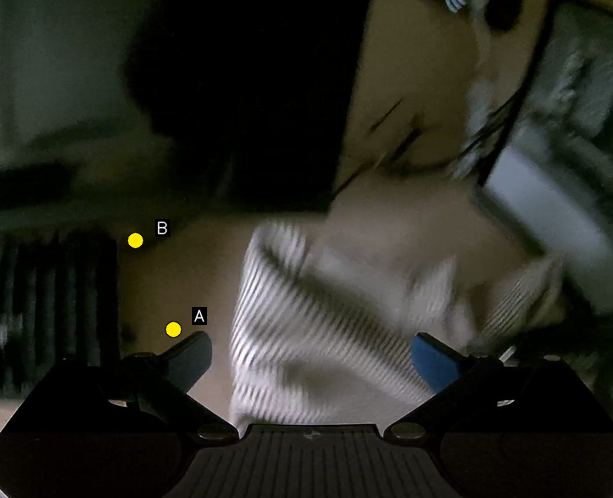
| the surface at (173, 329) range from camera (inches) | 10 |
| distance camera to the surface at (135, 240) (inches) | 12 |
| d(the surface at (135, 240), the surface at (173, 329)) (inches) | 5 |
